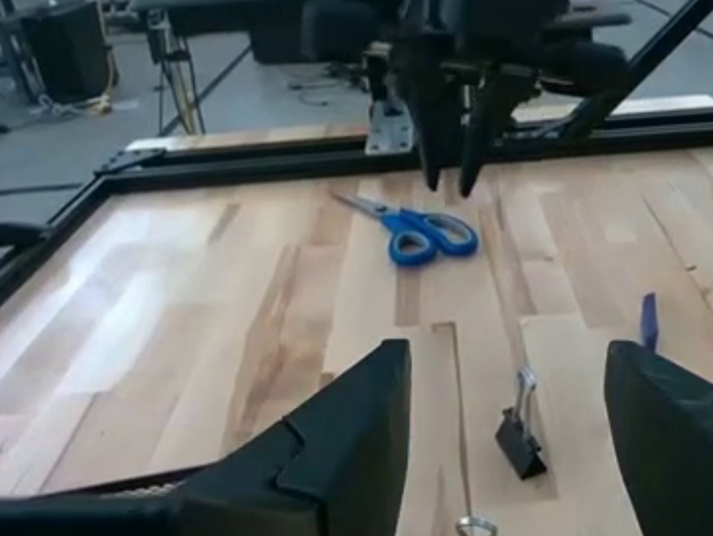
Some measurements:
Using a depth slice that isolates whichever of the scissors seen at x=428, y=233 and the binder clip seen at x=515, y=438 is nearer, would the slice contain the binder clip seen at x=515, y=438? Yes
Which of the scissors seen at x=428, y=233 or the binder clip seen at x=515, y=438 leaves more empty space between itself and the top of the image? The binder clip
